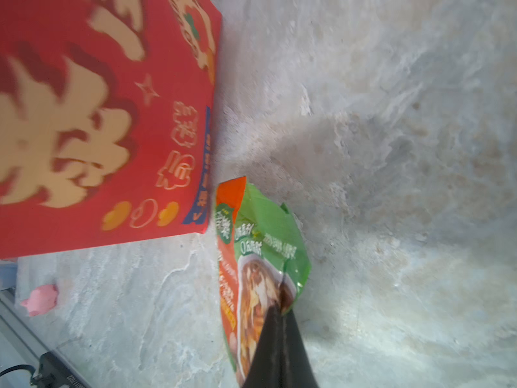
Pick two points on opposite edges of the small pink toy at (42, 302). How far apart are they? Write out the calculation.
Actual span ≈ 3.7 cm
Edges: (34, 289), (48, 310)
Span in the image = sqrt((48 - 34)^2 + (310 - 289)^2) = 25 px
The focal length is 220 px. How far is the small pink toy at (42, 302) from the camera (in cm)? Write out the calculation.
Depth = focal length * actual span / span in the image = 220 * 3.7 / 25 = 32.6 cm
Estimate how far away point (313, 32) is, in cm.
17.8
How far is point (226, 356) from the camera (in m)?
0.21
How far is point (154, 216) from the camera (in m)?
0.16
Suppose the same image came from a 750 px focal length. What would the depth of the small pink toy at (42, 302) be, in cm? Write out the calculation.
Depth = focal length * actual span / span in the image = 750 * 3.7 / 25 = 111.0 cm
